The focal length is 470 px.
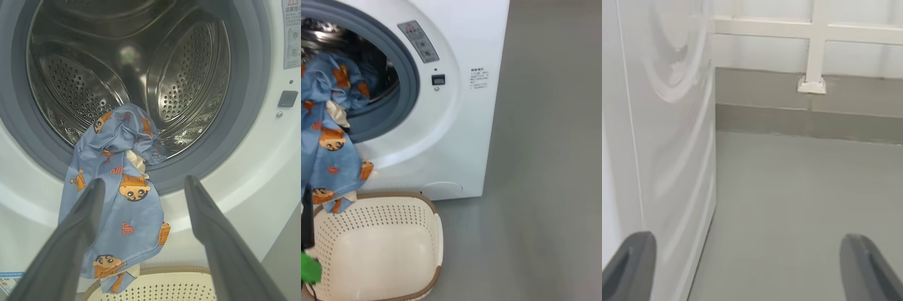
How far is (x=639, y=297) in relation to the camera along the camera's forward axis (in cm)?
9.1

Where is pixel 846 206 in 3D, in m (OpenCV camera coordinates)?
(0.186, 0.111, 0.946)

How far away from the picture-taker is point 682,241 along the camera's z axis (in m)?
0.63

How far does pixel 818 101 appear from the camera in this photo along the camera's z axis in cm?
123.3

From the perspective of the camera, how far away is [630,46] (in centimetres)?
38.1

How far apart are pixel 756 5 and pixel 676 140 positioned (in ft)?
2.57

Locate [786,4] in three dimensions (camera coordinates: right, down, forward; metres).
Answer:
(0.080, -0.367, 1.239)

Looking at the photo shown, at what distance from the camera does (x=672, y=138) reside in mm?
537

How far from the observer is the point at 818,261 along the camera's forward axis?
0.80 m

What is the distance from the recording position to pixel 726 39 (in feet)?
4.40

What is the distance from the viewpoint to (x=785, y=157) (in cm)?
110.9

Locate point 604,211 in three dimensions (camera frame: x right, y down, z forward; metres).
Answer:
(-0.124, 0.050, 0.379)

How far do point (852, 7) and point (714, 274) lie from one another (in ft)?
2.65

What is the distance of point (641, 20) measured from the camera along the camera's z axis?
400 millimetres
